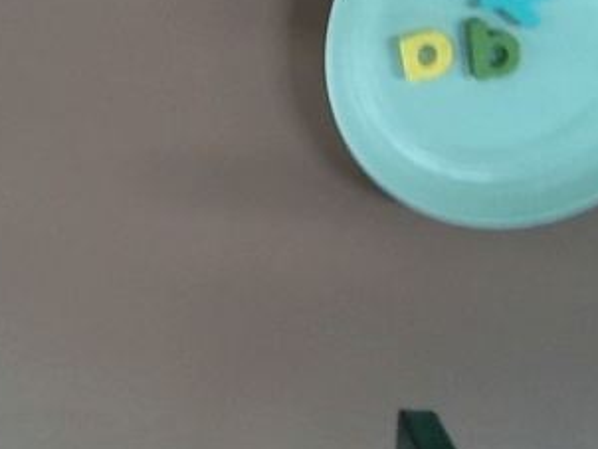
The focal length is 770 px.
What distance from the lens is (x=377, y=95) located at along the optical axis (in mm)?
396

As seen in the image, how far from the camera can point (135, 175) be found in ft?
1.343

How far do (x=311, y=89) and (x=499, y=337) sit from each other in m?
0.205

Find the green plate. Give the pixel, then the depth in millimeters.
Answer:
(583, 165), 425 millimeters

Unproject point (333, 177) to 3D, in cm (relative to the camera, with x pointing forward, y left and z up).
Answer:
(42.5, -1.8, 2.7)

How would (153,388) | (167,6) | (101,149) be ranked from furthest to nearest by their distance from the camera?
(153,388), (101,149), (167,6)

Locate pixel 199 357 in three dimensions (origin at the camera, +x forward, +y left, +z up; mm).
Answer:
(475, 62, -80)

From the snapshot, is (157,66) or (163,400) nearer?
(157,66)

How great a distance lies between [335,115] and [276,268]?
11.2 centimetres

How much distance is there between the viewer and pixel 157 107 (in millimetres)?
392

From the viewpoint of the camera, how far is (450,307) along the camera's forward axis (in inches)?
18.82

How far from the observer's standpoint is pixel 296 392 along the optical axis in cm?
49.7

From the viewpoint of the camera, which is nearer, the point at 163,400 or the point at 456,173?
the point at 456,173

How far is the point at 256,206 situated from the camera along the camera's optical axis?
1.404 feet

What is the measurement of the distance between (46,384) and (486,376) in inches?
10.86

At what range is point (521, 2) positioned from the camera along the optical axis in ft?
1.243

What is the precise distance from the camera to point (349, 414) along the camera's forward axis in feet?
1.677

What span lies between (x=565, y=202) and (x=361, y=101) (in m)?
0.126
